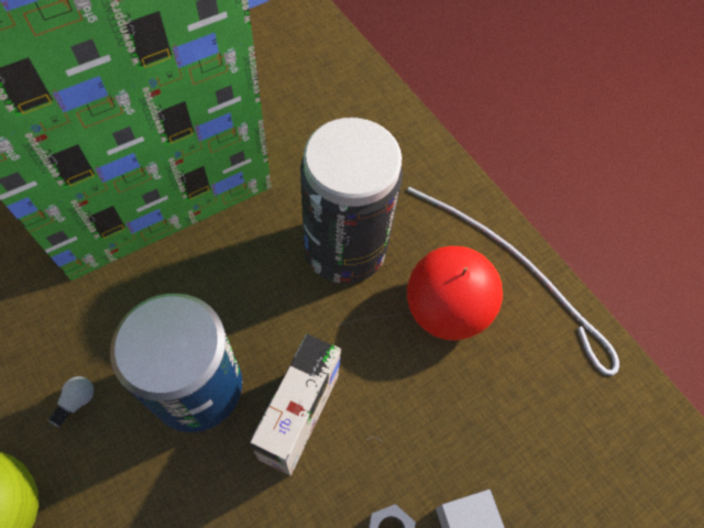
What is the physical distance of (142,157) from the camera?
0.453 meters

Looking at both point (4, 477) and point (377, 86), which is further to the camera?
point (377, 86)

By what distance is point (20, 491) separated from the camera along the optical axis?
1.329ft

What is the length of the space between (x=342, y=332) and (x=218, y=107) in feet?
0.690

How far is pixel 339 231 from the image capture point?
453mm

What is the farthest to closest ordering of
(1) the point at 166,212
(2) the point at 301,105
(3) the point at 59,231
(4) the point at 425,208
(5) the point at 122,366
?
(2) the point at 301,105
(4) the point at 425,208
(1) the point at 166,212
(3) the point at 59,231
(5) the point at 122,366

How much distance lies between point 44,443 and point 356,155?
326mm

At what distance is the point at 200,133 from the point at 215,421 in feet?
0.729

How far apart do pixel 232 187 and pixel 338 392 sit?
0.205 m

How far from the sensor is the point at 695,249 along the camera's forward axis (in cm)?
153.9

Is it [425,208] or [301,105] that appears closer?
[425,208]

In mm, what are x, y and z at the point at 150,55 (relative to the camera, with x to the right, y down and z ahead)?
(-128, -132, 383)

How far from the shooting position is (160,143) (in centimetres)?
45.1

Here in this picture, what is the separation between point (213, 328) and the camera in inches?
15.80

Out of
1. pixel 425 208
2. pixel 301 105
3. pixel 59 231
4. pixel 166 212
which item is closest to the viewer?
pixel 59 231

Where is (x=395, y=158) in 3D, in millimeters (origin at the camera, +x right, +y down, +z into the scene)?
(31, -75, 430)

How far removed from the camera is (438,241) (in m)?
0.566

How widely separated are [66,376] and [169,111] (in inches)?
9.18

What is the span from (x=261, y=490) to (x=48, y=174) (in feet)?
0.905

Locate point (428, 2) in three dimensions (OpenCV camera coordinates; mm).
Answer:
(239, -817, 1893)

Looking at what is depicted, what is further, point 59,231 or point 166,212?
point 166,212

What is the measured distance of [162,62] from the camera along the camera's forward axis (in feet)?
1.286

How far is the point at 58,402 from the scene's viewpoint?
46.6 cm
